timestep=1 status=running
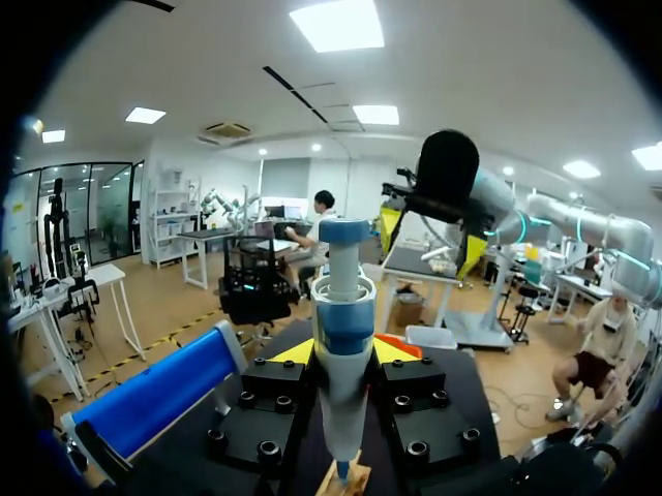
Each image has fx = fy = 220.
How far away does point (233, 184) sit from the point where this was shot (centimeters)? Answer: 516cm
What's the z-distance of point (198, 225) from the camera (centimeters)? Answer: 410cm
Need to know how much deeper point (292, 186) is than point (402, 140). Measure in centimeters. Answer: 240cm
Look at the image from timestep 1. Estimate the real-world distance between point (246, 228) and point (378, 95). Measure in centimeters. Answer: 240cm
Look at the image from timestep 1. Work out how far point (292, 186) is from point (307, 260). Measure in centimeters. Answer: 386cm
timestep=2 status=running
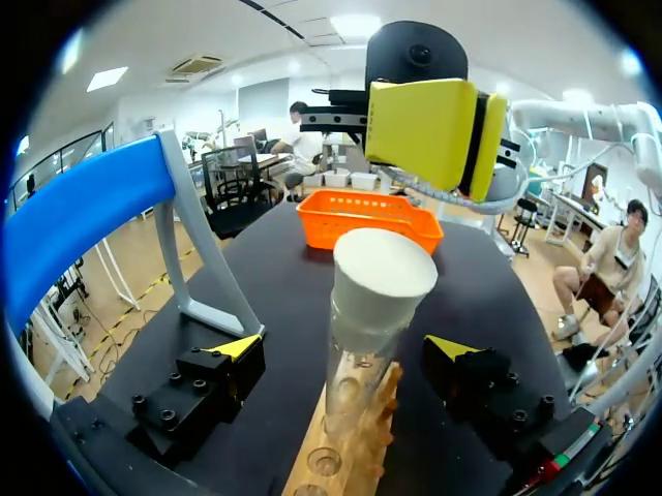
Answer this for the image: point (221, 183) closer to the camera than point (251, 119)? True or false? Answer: true
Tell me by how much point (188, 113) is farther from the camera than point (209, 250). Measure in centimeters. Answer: 307cm
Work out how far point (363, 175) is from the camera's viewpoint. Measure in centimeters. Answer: 341cm
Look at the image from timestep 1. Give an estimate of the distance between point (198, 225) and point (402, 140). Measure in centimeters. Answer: 452cm
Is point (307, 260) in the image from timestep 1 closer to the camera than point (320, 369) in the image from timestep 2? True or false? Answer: false
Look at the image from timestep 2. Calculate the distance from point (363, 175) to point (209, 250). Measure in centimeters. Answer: 352cm
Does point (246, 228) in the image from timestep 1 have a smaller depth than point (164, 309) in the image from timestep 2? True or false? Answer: false
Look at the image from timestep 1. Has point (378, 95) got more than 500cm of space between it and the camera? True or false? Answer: false
